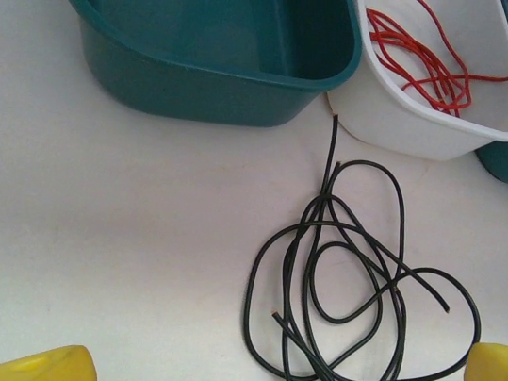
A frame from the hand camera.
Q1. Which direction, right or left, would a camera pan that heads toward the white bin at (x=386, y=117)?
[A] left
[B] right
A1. B

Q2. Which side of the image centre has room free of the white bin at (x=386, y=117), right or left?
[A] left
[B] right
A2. A

